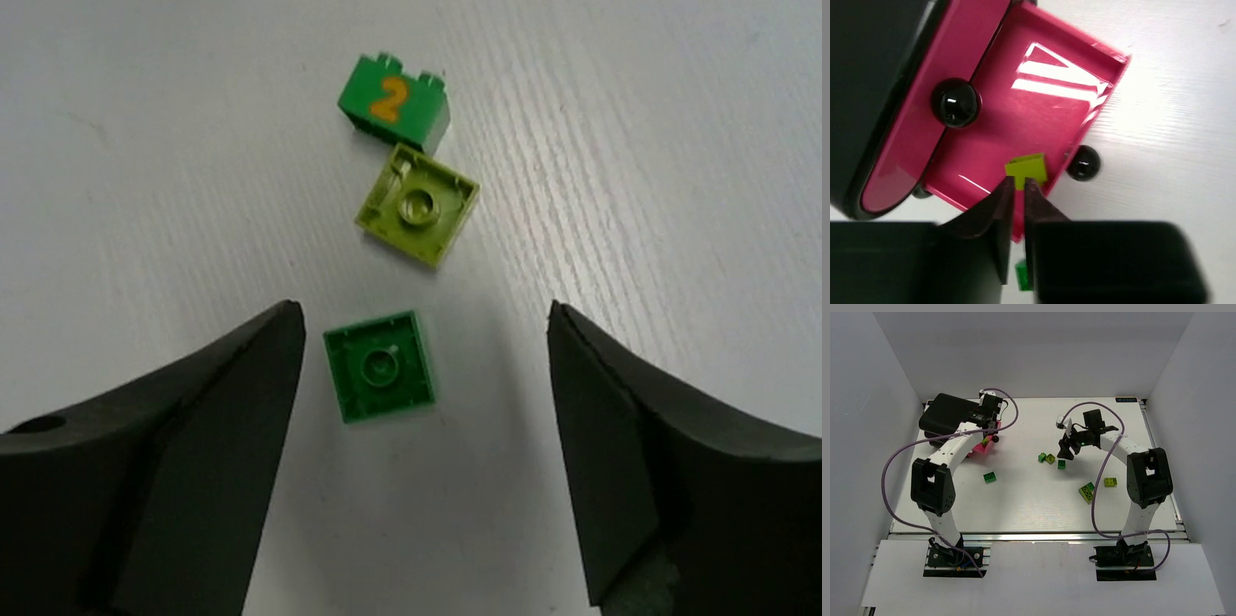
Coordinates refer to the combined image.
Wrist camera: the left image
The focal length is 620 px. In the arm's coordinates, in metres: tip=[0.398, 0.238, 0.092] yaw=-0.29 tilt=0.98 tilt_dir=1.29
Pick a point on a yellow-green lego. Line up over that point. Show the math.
Yellow-green lego: at (415, 203)
Spot straight below the gripper: (438, 312)
Error right in the image ≈ -0.007 m
Error up in the image ≈ 0.039 m
Image right, in the arm's axes = (cos(yaw), sin(yaw)) = (cos(-0.29), sin(-0.29)) = (0.958, -0.286)
Image up, in the arm's axes = (-sin(yaw), cos(yaw)) = (0.286, 0.958)
Move = error right * image right + error up * image up = -0.007 * (0.958, -0.286) + 0.039 * (0.286, 0.958) = (0.004, 0.039) m
Target = tip + move = (0.398, 0.238) + (0.004, 0.039) = (0.402, 0.277) m
Distance to move = sqrt(0.004^2 + 0.039^2) = 0.039 m
Lined up before moving (within 0.02 m)? 0.039 >= 0.02, so no
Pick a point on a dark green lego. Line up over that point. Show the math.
Dark green lego: at (380, 365)
Spot straight below the gripper: (438, 312)
Error right in the image ≈ -0.019 m
Error up in the image ≈ -0.018 m
Image right, in the arm's axes = (cos(yaw), sin(yaw)) = (cos(-0.29), sin(-0.29)) = (0.958, -0.286)
Image up, in the arm's axes = (-sin(yaw), cos(yaw)) = (0.286, 0.958)
Move = error right * image right + error up * image up = -0.019 * (0.958, -0.286) + (-0.018) * (0.286, 0.958) = (-0.023, -0.012) m
Target = tip + move = (0.398, 0.238) + (-0.023, -0.012) = (0.375, 0.226) m
Distance to move = sqrt((-0.023)^2 + (-0.012)^2) = 0.026 m
Lined up before moving (within 0.02 m)? 0.026 >= 0.02, so no
